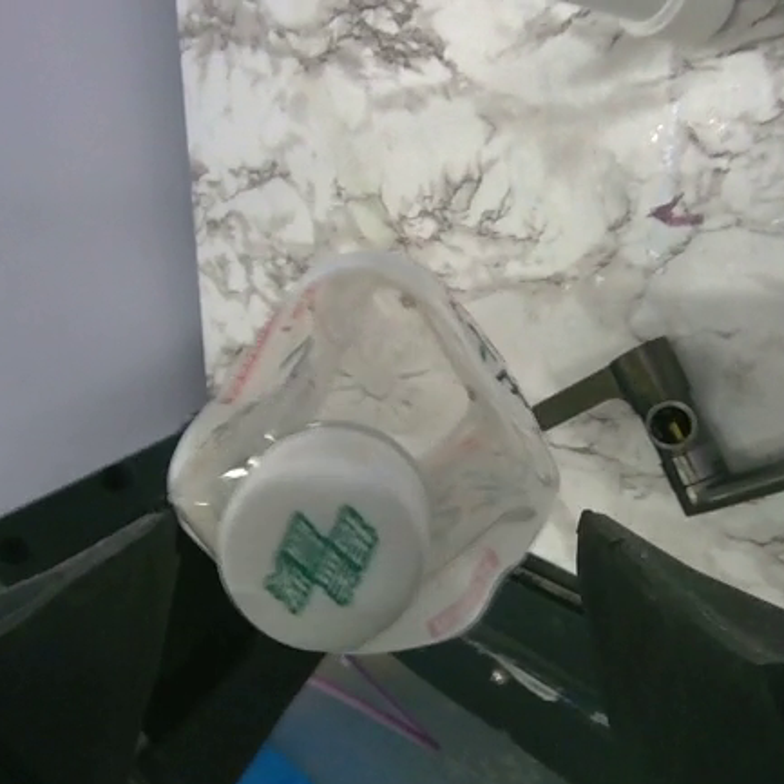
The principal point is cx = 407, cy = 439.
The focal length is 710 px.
how far is the bottle from the camera along each axis (x forward, y left, z up)? give three numbers in metres.
(0.096, 0.006, -0.005)
